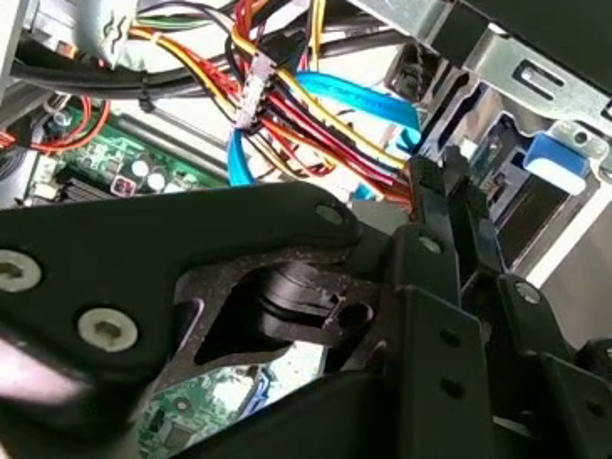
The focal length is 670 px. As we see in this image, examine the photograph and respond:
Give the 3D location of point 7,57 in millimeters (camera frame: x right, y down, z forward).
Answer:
(-73, -42, 175)

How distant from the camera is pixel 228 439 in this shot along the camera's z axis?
0.238ft

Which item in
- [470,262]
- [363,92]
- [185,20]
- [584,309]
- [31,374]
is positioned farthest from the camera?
[185,20]

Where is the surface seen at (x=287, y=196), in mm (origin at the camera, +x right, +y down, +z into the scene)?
(-3, -5, 114)

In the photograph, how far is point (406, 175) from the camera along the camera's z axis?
0.157 meters

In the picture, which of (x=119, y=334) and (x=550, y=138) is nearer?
(x=119, y=334)

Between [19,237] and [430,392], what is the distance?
0.051m

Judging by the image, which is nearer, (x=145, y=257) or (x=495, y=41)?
(x=145, y=257)

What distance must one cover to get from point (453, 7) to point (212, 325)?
0.090 metres

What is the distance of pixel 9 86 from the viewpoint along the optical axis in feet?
0.942

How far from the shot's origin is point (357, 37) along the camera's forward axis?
245 millimetres

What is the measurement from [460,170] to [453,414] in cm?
9.2

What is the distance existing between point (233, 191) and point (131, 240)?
2.5cm

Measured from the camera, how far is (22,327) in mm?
69

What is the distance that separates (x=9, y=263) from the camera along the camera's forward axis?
76mm

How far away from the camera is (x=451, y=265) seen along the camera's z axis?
121mm

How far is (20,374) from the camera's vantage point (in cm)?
6.9

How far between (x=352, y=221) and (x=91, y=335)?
5.7cm

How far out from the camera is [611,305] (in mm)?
253

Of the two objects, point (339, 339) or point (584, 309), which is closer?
point (339, 339)

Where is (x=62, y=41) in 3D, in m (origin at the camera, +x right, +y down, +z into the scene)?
(-0.095, -0.074, 0.277)

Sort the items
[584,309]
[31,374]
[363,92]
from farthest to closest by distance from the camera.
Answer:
[584,309] > [363,92] > [31,374]
